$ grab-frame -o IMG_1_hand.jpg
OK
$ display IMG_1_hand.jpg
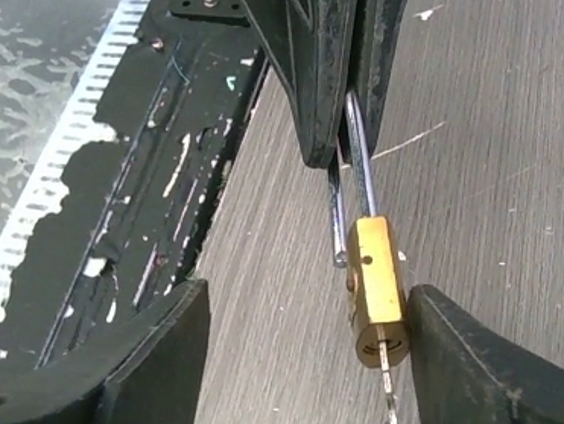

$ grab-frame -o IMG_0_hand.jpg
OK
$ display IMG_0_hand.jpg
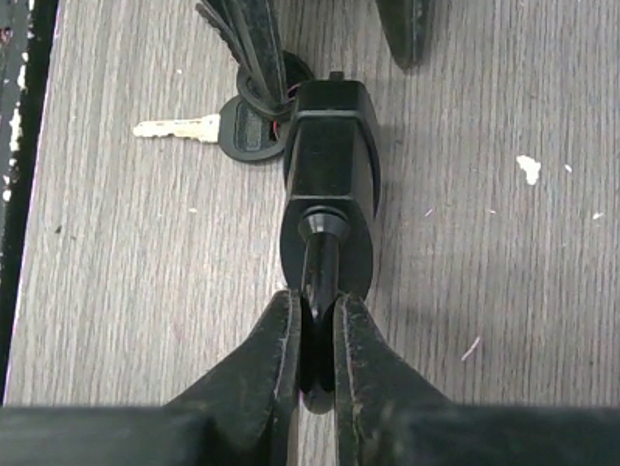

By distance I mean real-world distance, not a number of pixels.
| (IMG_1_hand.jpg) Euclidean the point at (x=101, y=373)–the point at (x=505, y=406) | 2 inches |
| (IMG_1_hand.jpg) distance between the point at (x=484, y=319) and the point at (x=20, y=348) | 10 inches |
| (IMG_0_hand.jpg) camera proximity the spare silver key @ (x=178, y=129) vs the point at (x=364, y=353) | the point at (x=364, y=353) |
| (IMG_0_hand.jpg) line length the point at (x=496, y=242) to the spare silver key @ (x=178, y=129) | 5 inches |
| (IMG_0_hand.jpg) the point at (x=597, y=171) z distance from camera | 8 inches |
